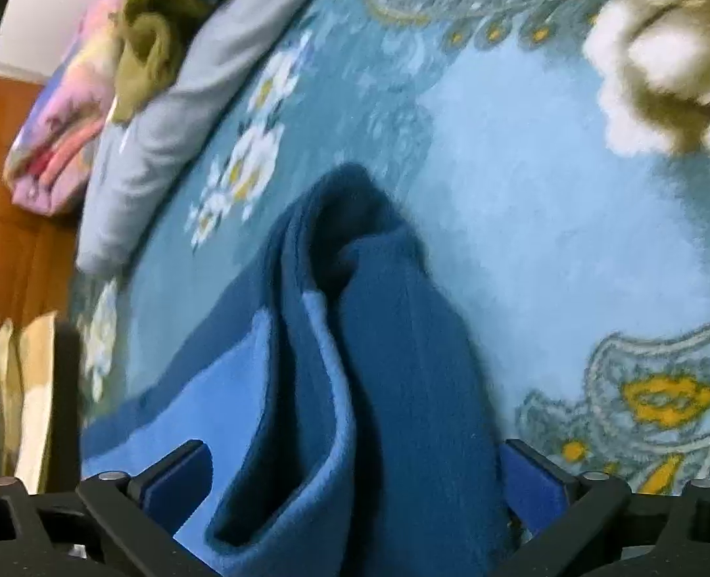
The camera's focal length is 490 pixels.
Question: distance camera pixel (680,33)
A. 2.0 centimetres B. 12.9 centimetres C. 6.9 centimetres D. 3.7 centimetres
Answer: B

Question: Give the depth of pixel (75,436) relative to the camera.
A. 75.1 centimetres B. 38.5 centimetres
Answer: A

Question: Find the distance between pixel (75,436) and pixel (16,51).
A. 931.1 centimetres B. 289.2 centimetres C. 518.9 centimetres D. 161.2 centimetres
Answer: D

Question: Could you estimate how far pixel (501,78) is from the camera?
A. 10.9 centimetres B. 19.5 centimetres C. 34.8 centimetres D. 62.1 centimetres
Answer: B

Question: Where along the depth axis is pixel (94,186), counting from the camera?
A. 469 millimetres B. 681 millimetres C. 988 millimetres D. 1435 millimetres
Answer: B

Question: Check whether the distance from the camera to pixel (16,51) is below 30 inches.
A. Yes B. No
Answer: B

